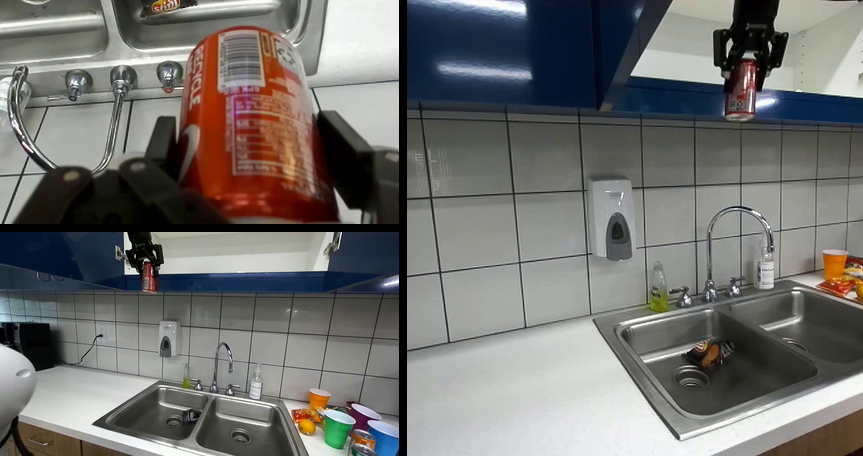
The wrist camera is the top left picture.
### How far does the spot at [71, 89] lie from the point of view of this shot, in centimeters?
Roughly 86 centimeters from the viewpoint.

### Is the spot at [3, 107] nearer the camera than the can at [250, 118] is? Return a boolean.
False

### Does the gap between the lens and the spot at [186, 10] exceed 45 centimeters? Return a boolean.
True

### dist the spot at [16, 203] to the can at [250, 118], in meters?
roughly 0.73 meters

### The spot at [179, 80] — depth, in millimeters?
883 millimeters or so.

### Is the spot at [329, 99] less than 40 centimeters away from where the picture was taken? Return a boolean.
False

